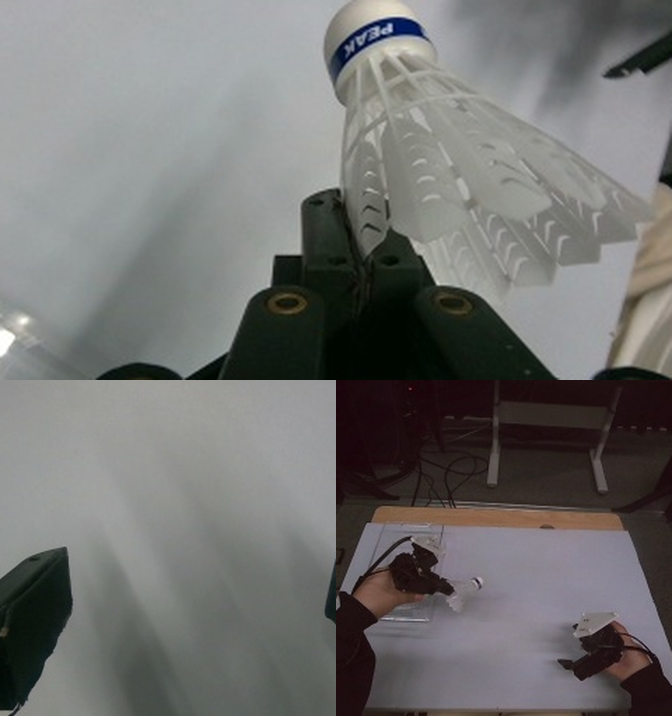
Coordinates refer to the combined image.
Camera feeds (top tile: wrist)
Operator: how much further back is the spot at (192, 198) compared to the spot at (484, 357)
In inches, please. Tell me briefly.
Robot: by 7.5 inches
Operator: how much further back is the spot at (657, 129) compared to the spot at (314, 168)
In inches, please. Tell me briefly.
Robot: by 3.1 inches
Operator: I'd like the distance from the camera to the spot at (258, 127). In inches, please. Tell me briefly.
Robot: Roughly 11.0 inches.
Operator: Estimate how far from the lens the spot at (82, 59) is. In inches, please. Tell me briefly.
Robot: 10.5 inches or so.
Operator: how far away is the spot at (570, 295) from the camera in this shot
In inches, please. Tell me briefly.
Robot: Roughly 11.5 inches from the viewpoint.
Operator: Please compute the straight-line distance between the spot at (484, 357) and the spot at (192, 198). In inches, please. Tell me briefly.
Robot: It comes to 8.5 inches.
